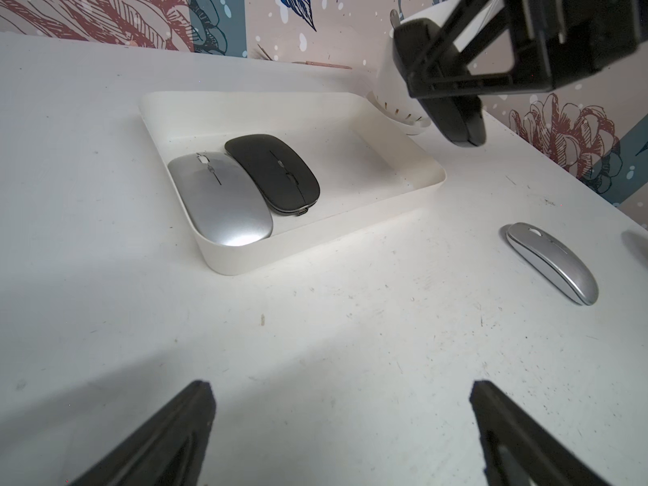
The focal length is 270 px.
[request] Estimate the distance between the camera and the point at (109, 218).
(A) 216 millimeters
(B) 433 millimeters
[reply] A
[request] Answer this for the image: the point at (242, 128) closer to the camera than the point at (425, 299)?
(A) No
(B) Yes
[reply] A
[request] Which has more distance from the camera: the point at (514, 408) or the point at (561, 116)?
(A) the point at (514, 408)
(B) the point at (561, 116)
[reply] B
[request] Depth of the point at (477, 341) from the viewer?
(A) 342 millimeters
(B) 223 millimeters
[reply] B
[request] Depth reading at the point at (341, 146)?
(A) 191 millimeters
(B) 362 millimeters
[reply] B
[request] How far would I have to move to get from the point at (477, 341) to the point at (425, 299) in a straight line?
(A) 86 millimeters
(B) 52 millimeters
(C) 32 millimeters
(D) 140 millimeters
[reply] B
